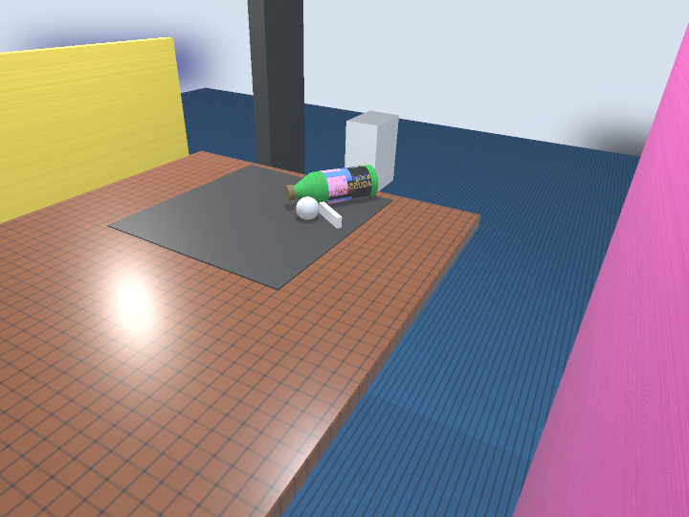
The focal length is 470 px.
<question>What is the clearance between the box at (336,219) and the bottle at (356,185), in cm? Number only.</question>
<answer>1.0</answer>
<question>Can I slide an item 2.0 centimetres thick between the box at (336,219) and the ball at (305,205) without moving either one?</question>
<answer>no</answer>
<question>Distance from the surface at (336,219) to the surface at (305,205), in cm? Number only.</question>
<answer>6.2</answer>
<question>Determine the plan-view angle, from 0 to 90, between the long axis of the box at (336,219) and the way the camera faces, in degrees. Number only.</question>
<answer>29</answer>
